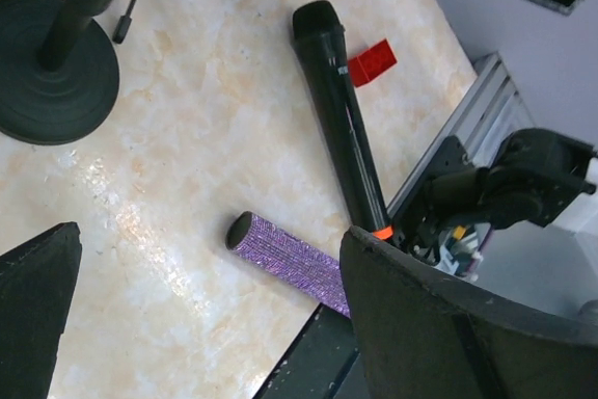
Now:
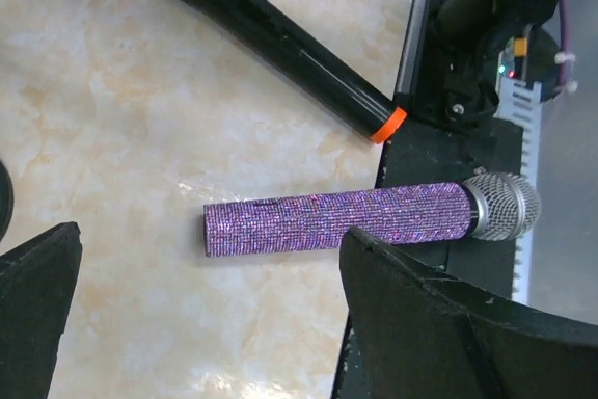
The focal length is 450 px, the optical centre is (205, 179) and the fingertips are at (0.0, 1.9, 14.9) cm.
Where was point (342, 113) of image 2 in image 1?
[351, 205]
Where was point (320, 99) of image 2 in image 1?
[343, 185]
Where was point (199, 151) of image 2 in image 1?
[254, 168]
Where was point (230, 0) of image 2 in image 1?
[334, 79]
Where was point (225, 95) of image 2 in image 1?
[289, 139]
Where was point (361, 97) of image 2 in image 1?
[374, 203]
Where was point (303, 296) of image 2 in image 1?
[267, 318]
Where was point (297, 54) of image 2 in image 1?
[351, 146]
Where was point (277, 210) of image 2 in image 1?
[289, 243]
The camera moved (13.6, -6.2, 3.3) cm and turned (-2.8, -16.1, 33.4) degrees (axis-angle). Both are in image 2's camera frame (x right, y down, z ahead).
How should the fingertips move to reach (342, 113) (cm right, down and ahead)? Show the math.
Same point in image 1: (351, 205)
Lens distortion: small
With the camera's turn undone = (351, 205) rotated by (2.8, 16.1, -33.4) degrees = (484, 49)
Disparity in x = 484 - 342 = 142 px
Pixels from centre = 484 - 205 = 279 px
Depth = (focal length × move right - pixels from centre × move ahead) / disparity = (450 × 13.6 - 279 × 3.3) / 142 = (6120 - 920.7) / 142 = 5199.3 / 142 = 36.6 cm
Right of the camera = (x - centre x) × depth / focal length = (342 - 205) × 36.6 / 450 = 11.1 cm
Down from the camera = (y - centre y) × depth / focal length = (113 - 179) × 36.6 / 450 = -5.4 cm
Offset = (right, down, depth) - fingertips = (11.1, -5.4, 36.6) - (0.0, 1.9, 14.9) = (11.1, -7.3, 21.7) cm
Between the fingers? no
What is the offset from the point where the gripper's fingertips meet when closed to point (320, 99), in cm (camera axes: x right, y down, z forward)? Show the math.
Same point in image 1: (343, 185)
Lens distortion: small
With the camera's turn undone = (343, 185) rotated by (2.8, 16.1, -33.4) degrees = (462, 36)
Disparity in x = 462 - 320 = 142 px
Pixels from centre = 462 - 205 = 257 px
Depth = (focal length × move right - pixels from centre × move ahead) / disparity = (450 × 13.6 - 257 × 3.3) / 142 = (6120 - 848.1) / 142 = 5271.9 / 142 = 37.1 cm
Right of the camera = (x - centre x) × depth / focal length = (320 - 205) × 37.1 / 450 = 9.5 cm
Down from the camera = (y - centre y) × depth / focal length = (99 - 179) × 37.1 / 450 = -6.6 cm
Offset = (right, down, depth) - fingertips = (9.5, -6.6, 37.1) - (0.0, 1.9, 14.9) = (9.5, -8.5, 22.2) cm
Between the fingers? no
